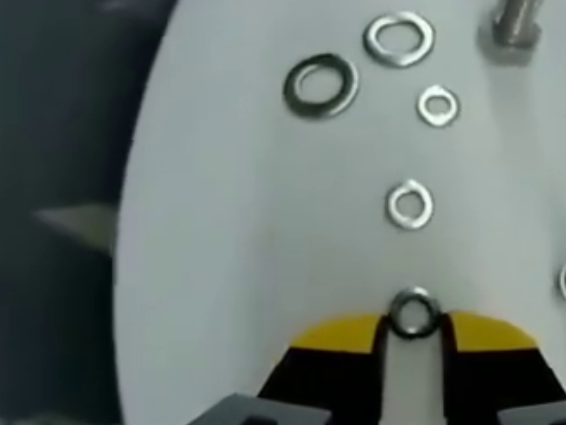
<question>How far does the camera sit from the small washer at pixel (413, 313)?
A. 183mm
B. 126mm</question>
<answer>B.</answer>
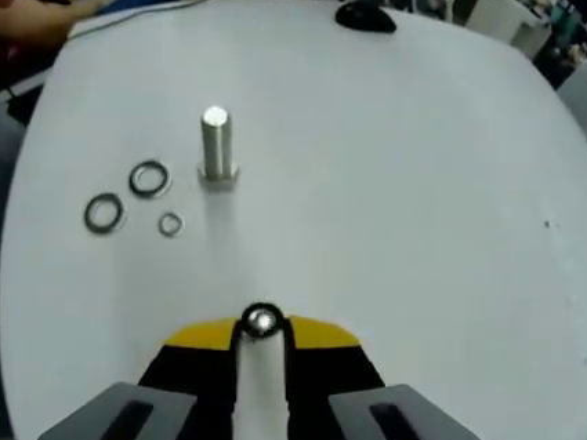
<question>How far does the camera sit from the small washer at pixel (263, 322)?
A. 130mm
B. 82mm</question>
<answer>A.</answer>
